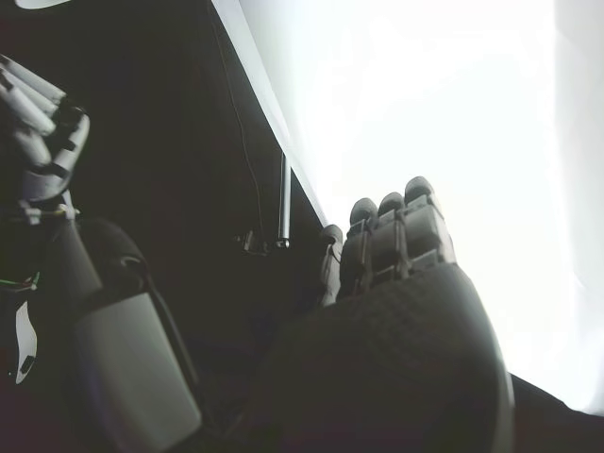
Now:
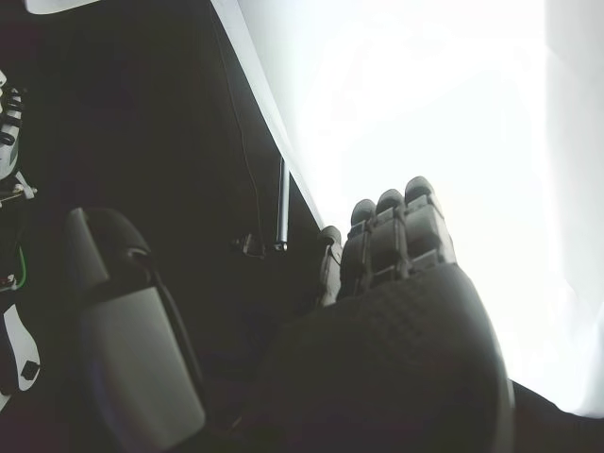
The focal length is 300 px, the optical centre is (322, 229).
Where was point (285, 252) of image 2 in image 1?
[287, 249]
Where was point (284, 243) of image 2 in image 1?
[286, 240]
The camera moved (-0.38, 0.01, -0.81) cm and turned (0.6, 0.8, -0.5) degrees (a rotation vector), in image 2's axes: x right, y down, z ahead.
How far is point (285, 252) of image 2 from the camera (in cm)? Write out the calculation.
Same point in image 1: (287, 249)
Lens distortion: small
With the camera's turn undone = (287, 249) rotated by (-0.6, -0.8, 0.5) degrees = (283, 252)
Disparity in x = 283 - 285 = -2 px, too small to triangulate
Depth by eye: about 58.0 cm
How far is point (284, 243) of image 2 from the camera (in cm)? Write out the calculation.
Same point in image 1: (286, 240)
Lens distortion: small
With the camera's turn undone = (286, 240) rotated by (-0.6, -0.8, 0.5) degrees = (282, 243)
Disparity in x = 282 - 284 = -2 px, too small to triangulate
Depth by eye: about 57.4 cm
